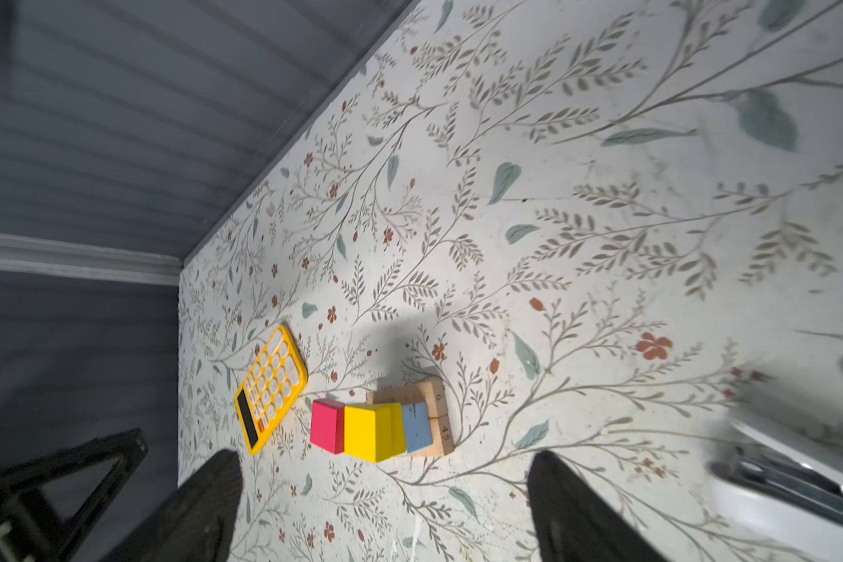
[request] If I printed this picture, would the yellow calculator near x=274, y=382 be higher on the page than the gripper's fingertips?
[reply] Yes.
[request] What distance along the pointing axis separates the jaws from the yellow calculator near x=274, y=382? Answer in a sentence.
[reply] Looking down the gripper's axis, the fingertips are behind the yellow calculator near x=274, y=382 by 25.7 cm.
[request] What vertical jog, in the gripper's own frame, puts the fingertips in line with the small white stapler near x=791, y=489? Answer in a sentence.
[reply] The gripper's vertical error to the small white stapler near x=791, y=489, expressed in its own frame, is 4.3 cm down.
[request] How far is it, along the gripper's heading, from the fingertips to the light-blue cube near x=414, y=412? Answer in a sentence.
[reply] Counting only the direction the gripper points, the light-blue cube near x=414, y=412 is ahead of the jaw tips by 11.8 cm.
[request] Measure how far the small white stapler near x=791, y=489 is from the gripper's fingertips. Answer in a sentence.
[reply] The small white stapler near x=791, y=489 lies roughly 16.6 cm from the fingertips.
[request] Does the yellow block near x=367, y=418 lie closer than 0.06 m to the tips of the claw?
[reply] No.
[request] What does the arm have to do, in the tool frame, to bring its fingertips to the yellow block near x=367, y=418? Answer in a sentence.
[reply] In the end effector's own frame, reaching the yellow block near x=367, y=418 takes a move of 1.0 cm left, 9.2 cm down and 9.7 cm forward.
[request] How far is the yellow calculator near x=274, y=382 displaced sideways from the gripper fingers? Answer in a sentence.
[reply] I need to move sideways to line up with the yellow calculator near x=274, y=382, and the move is 13.1 cm left.
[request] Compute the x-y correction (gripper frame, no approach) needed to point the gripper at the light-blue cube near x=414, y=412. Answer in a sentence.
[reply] The in-plane displacement from the gripper axis to the light-blue cube near x=414, y=412 amounts to 2.4 cm right and 11.0 cm down.
